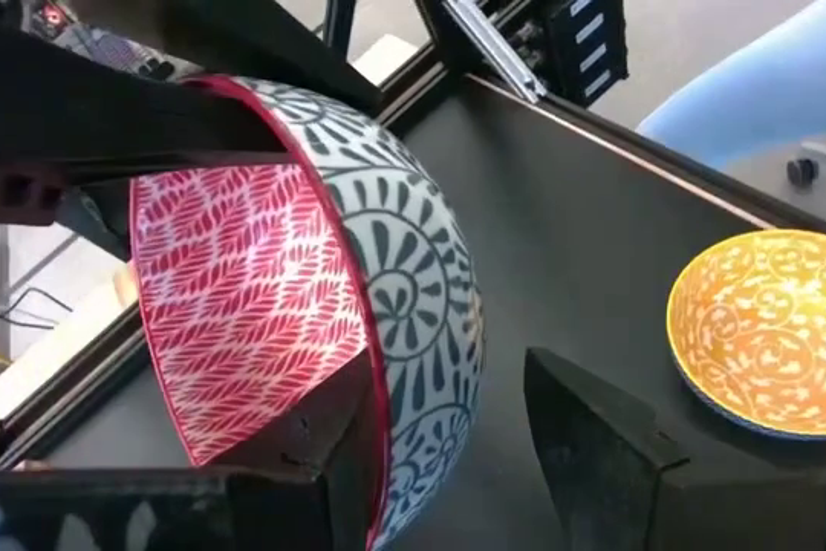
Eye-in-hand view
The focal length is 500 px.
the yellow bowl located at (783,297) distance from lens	31.0 centimetres.
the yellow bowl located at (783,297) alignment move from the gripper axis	Right 22.4 centimetres and down 6.1 centimetres.
